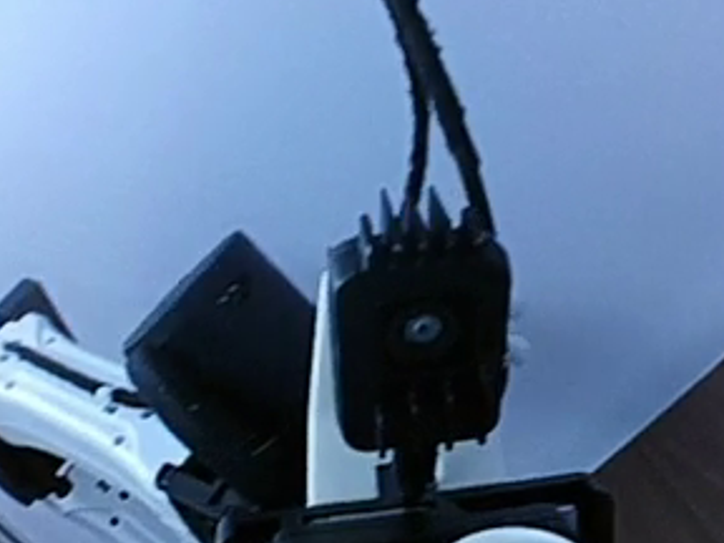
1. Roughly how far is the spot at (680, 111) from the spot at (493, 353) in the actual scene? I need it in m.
Roughly 0.612m in a straight line.
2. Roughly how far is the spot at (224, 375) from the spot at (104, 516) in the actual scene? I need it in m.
Roughly 0.302m in a straight line.
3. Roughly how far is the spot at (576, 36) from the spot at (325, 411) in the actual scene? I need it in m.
Roughly 0.570m in a straight line.
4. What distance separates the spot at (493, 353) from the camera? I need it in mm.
175mm from the camera.
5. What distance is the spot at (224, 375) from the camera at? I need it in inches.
Estimated at 10.3in.
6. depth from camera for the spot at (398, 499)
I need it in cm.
Estimated at 20.7cm.
